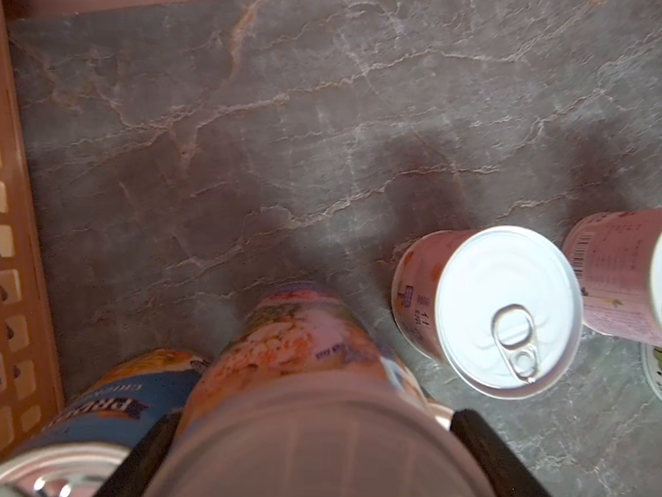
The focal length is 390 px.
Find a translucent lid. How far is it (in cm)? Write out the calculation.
Position in the image: (319, 469)
Opposite edges: (162, 466), (477, 466)
Size in the image = 477 - 162 = 315 px
Physical size ~ 5.2 cm
Distance from the camera = focal length * physical size / size in the image = 390 * 5.2 / 315 = 6.4 cm
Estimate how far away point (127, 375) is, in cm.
17.3
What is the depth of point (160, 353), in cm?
20.7
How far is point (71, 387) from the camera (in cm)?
21.1
